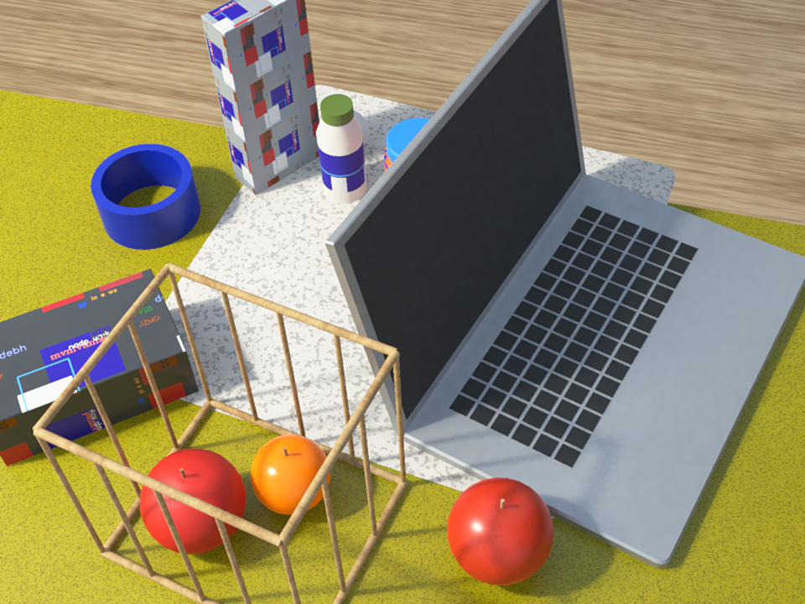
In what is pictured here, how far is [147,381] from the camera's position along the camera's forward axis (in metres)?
0.883

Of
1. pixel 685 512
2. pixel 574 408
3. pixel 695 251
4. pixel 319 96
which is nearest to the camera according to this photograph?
pixel 685 512

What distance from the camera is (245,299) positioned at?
0.755 m

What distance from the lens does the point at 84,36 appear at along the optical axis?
7.693 ft

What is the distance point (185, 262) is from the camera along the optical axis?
101.6cm

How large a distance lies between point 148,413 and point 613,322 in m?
0.404

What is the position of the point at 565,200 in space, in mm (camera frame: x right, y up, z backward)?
(155, 96, -1032)

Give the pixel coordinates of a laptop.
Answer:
[558, 305]

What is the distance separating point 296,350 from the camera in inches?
37.32

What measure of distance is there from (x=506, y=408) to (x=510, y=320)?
0.092m

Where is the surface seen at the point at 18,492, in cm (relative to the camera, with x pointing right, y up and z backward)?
(-30.8, -15.2, -86.9)

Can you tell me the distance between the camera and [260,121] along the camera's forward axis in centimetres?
100.8

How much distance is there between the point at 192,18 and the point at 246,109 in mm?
1490

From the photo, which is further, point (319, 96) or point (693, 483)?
point (319, 96)

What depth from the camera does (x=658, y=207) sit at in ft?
3.359

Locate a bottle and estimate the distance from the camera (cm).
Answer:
[340, 150], 100.2 cm

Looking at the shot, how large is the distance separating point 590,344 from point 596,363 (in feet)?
0.067

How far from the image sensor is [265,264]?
1.011m

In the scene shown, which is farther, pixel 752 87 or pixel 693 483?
pixel 752 87
